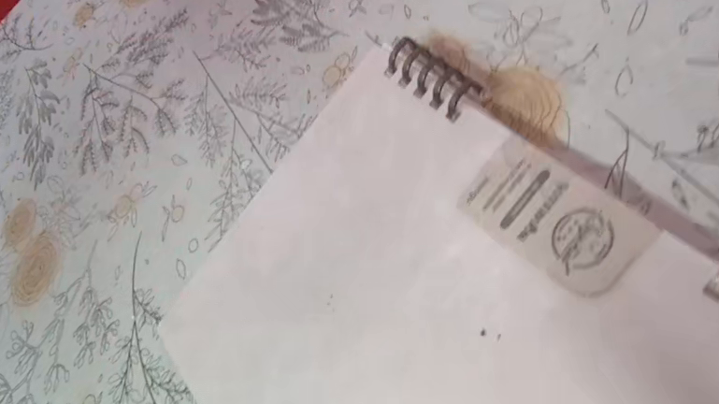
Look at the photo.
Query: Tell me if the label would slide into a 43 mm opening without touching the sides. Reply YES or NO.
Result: YES
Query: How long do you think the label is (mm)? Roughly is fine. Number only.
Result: 60
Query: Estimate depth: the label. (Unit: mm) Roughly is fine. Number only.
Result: 218
